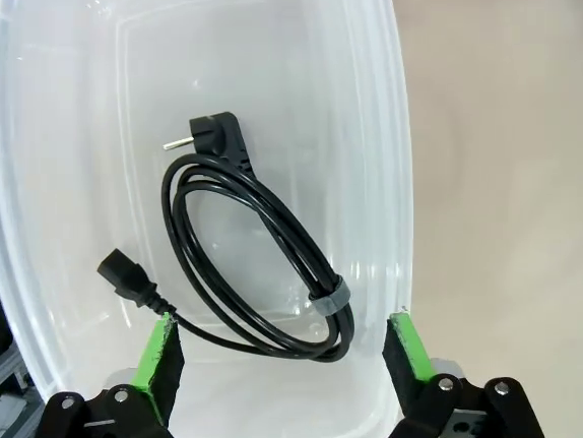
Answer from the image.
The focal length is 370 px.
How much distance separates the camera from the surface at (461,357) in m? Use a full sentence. Relative to the camera, the surface at (461,357) sits at a depth of 0.29 m.
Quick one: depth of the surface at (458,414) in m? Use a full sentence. The surface at (458,414) has a depth from the camera of 0.09 m.
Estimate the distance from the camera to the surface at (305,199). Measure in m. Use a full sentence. In this image, the depth of the surface at (305,199) is roughly 0.26 m.
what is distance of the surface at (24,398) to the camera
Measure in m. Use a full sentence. The surface at (24,398) has a depth from the camera of 1.11 m.
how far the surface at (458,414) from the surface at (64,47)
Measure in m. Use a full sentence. The segment joining the surface at (458,414) and the surface at (64,47) has a length of 0.29 m.
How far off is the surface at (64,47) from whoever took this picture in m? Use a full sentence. Measured from the camera, the surface at (64,47) is 0.20 m away.
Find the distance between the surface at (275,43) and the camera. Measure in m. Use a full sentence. The camera is separated from the surface at (275,43) by 0.24 m.
